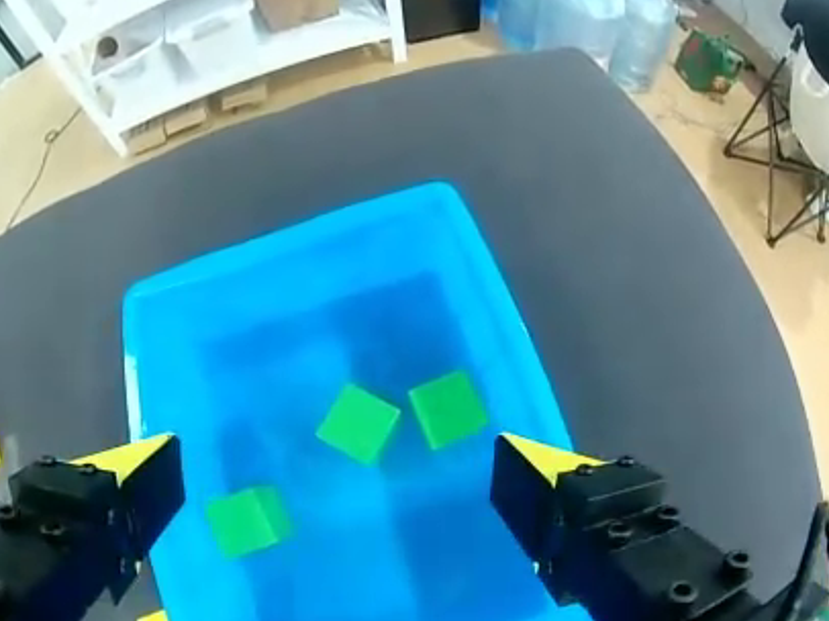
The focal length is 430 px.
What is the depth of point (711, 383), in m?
0.193
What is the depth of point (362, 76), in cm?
141.0
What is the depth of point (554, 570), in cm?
6.9
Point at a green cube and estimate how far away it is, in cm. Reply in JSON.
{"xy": [360, 425], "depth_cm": 18.9}
